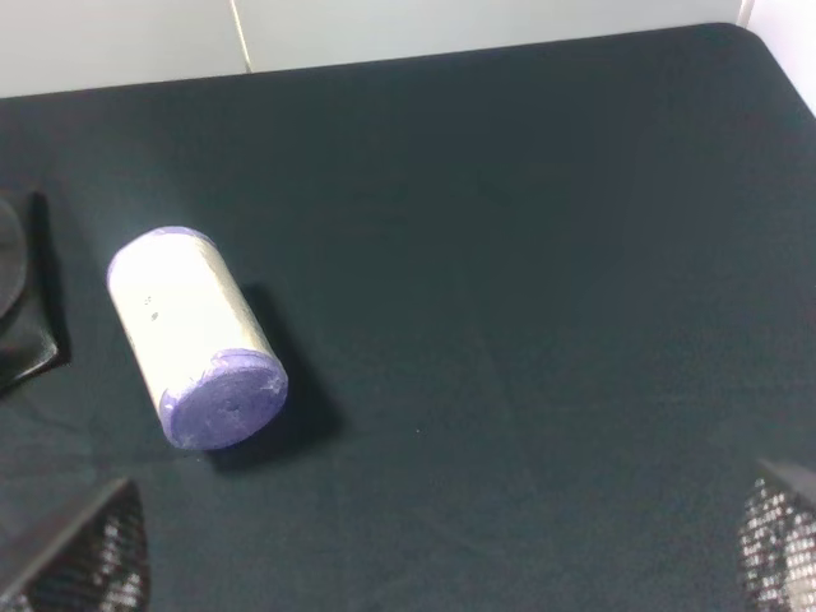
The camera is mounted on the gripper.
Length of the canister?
around 0.131 meters

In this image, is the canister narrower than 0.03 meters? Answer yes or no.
no

